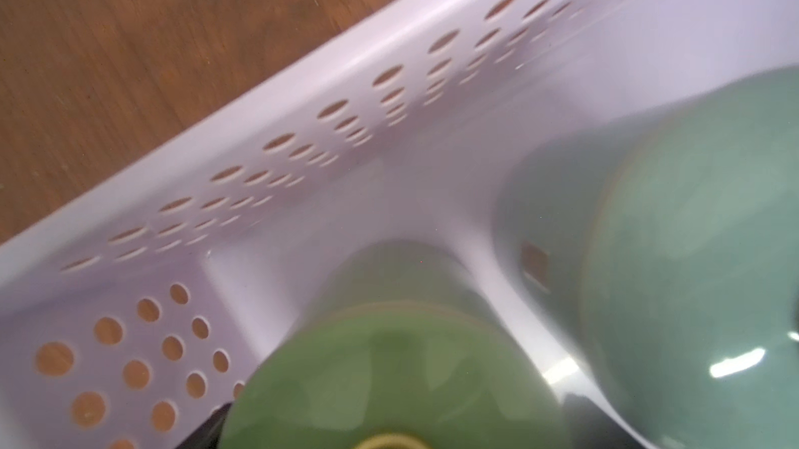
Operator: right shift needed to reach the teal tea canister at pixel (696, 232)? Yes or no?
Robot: Yes
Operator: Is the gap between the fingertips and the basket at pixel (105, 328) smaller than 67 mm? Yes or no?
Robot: No
